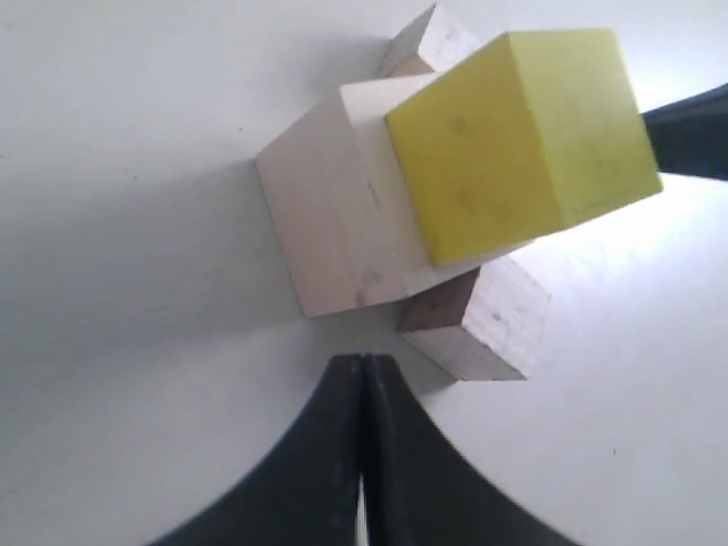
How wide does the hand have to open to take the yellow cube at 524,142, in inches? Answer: 2.2
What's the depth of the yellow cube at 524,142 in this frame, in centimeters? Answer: 16.0
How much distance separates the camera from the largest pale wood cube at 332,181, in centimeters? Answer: 21.1
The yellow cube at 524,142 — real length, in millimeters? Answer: 79
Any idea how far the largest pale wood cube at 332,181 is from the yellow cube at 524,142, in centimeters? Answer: 7.7
